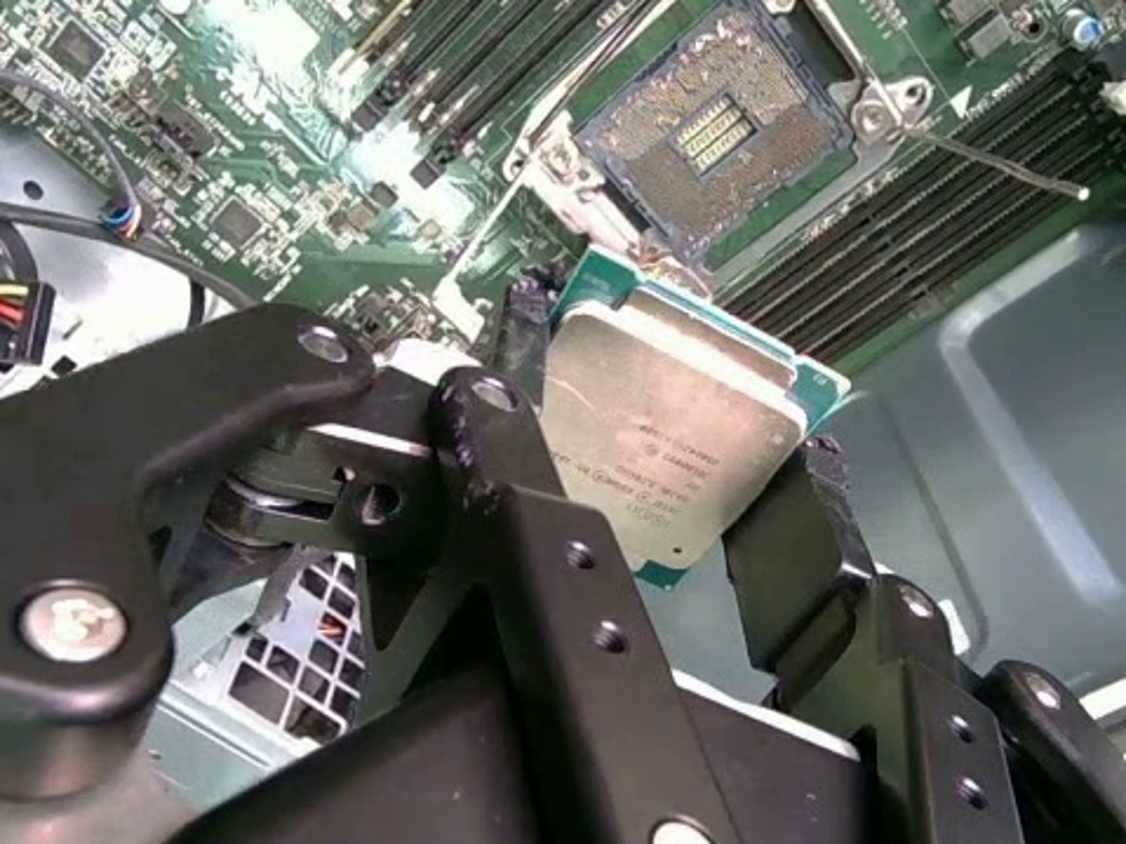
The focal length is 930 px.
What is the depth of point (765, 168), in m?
0.260
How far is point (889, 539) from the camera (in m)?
0.244
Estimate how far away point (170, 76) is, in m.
0.251
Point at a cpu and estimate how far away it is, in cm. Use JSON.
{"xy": [671, 422], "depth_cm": 14.6}
